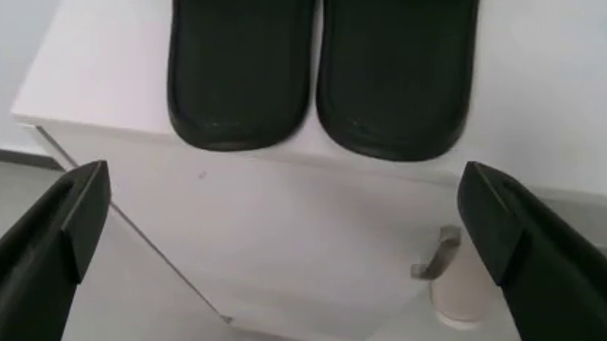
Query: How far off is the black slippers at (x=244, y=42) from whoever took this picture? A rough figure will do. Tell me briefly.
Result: Estimated at 26 cm.
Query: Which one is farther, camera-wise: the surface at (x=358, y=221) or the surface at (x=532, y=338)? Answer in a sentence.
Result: The surface at (x=358, y=221), it's more distant.
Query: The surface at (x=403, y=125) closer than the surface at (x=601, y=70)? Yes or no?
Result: Yes
